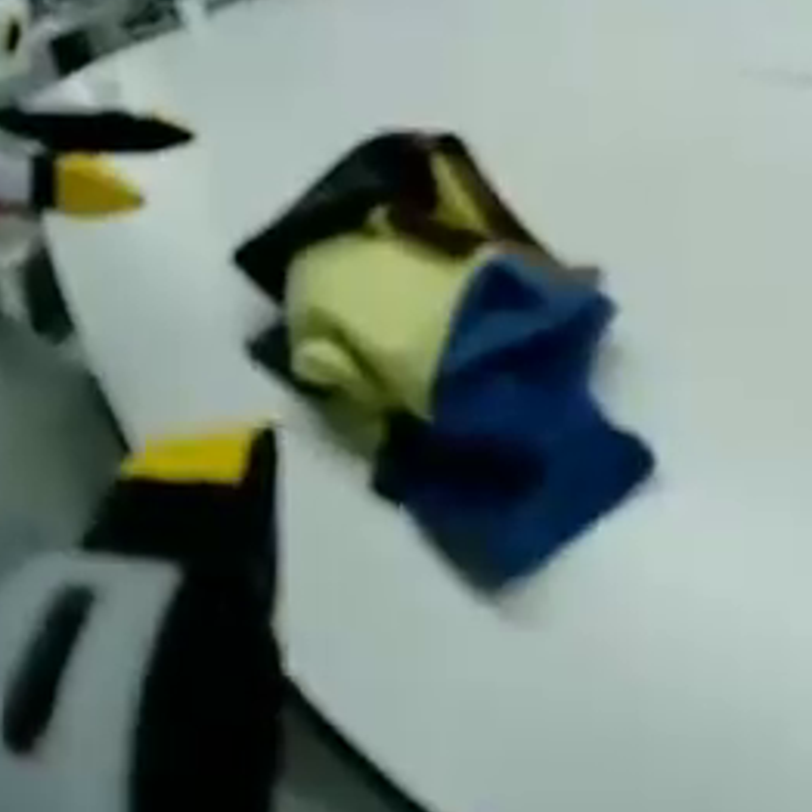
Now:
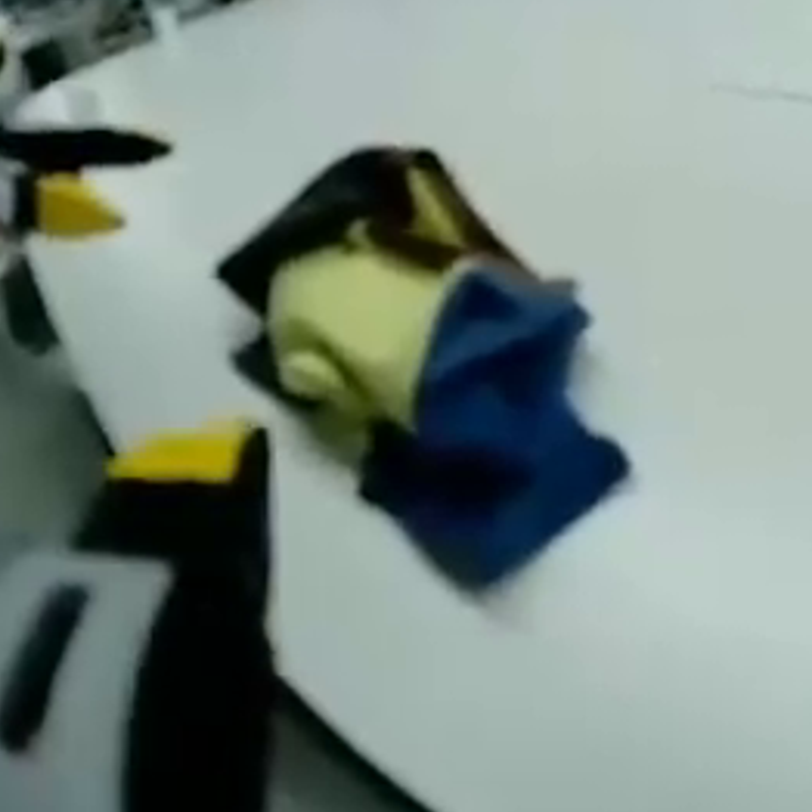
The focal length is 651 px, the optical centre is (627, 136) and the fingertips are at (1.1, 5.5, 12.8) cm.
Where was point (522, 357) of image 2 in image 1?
[544, 349]
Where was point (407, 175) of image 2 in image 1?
[431, 160]
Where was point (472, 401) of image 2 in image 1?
[491, 392]
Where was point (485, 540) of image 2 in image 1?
[499, 536]
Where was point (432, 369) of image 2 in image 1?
[451, 360]
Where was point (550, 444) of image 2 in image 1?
[568, 434]
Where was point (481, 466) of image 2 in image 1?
[497, 455]
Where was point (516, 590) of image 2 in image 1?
[530, 589]
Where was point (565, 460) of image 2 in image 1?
[584, 451]
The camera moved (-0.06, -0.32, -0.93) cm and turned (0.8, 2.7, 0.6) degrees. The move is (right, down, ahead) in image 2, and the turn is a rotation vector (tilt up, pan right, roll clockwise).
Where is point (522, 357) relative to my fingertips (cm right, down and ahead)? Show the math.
Match in image 1: (544, 349)
Lens distortion: small
Corrected for the turn = (544, 349) rotated by (-0.8, -2.7, -0.6) degrees = (514, 362)
Disparity in x = 514 - 522 = -8 px, too small to triangulate
Estimated depth ≈ 25.5 cm
Right of the camera ≈ -4.3 cm
Down from the camera ≈ 9.1 cm
From the fingertips = (right, down, depth) - fingertips = (-4.3, 9.1, 25.5) - (1.1, 5.5, 12.8) = (-5.4, 3.6, 12.7) cm
Would closing now pinch that exact spot? no
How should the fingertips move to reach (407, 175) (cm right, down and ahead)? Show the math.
Match in image 1: (431, 160)
Lens distortion: too large to triangulate
Estimated depth ≈ 34.3 cm
Right of the camera ≈ -12.1 cm
Down from the camera ≈ 2.1 cm
From the fingertips = (right, down, depth) - fingertips = (-12.1, 2.1, 34.3) - (1.1, 5.5, 12.8) = (-13.2, -3.4, 21.5) cm
Would closing now pinch that exact spot? no
